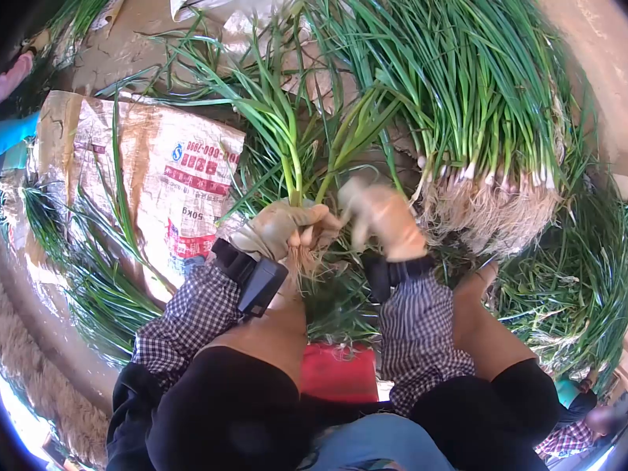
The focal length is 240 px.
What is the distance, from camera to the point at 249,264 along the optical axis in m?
0.278

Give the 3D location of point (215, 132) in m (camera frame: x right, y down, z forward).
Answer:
(-0.180, -0.184, 0.382)

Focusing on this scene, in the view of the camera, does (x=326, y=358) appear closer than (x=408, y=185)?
No

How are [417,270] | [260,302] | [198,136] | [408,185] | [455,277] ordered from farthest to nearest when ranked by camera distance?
[455,277] > [408,185] > [198,136] > [417,270] > [260,302]

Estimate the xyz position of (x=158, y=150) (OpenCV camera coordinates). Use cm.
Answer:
(-34.4, -18.4, 42.4)

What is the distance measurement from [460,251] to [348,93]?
41.0 cm

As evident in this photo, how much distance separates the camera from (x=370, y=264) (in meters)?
0.320

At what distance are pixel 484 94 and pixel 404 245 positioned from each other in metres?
0.328

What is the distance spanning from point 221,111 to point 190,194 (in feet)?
0.599

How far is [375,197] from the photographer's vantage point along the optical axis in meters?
0.314

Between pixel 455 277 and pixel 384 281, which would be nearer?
pixel 384 281

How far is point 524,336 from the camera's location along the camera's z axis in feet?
1.615

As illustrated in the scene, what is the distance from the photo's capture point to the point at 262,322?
33.4 cm

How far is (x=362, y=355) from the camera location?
1.701 feet

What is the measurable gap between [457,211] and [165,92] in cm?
67.6

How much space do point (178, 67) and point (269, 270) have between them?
52.9 cm

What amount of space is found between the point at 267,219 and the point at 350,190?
115 mm

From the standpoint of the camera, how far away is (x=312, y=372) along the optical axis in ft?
1.622

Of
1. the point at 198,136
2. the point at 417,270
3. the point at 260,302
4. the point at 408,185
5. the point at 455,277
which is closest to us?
the point at 260,302

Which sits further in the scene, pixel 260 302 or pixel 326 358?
pixel 326 358

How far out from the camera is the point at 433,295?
0.930 feet

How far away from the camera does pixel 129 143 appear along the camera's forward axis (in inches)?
16.20

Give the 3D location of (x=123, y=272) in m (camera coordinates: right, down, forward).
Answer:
(-0.514, 0.096, 0.491)
